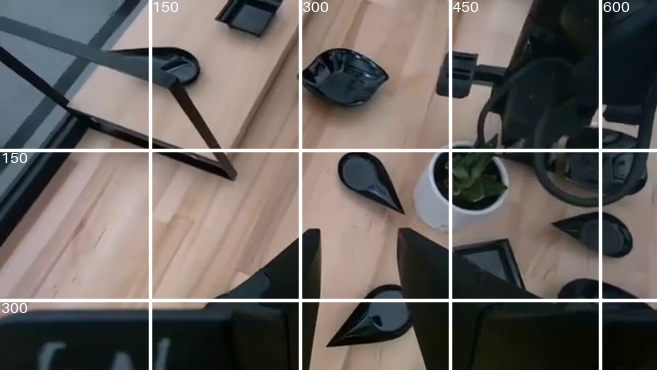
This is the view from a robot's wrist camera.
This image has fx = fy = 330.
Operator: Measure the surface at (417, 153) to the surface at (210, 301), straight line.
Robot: I get 28.2 cm.
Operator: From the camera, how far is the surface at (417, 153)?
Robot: That's 40.2 cm.
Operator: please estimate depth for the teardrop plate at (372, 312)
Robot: Close to 32.7 cm.
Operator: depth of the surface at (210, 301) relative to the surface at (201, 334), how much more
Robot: 29.7 cm behind.
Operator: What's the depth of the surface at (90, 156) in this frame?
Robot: Looks like 39.7 cm.
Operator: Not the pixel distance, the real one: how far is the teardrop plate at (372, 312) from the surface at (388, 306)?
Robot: Around 1.8 cm, point to point.
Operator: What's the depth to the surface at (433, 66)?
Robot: I'd estimate 44.8 cm.
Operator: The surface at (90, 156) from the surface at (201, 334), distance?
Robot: Looks like 45.8 cm.
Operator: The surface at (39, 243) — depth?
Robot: Close to 36.0 cm.
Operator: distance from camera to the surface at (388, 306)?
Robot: The camera is 33.2 cm from the surface at (388, 306).
